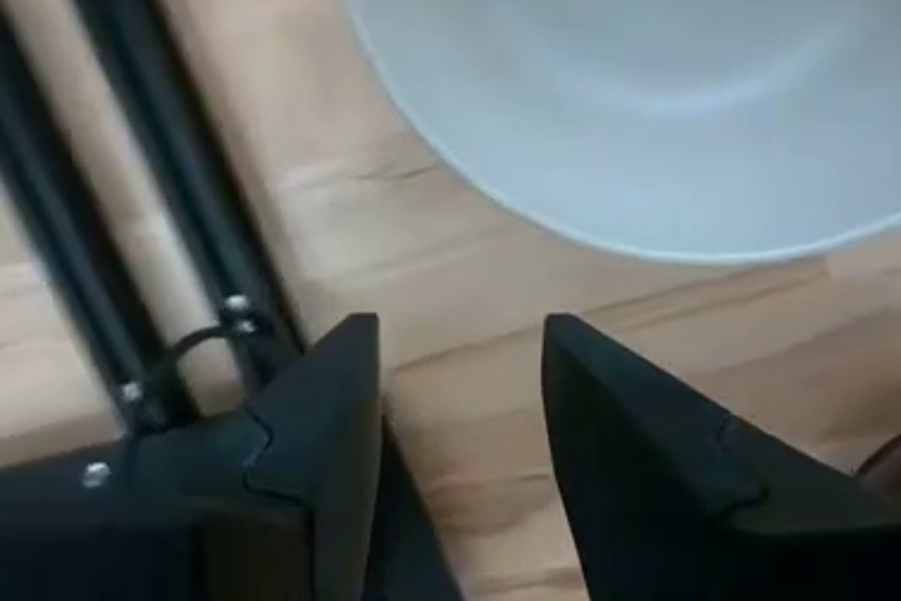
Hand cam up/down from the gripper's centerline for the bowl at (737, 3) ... Up
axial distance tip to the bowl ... 0.141 m
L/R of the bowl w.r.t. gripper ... Right
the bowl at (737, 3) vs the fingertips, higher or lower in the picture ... Higher
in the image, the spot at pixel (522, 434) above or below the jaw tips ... Below
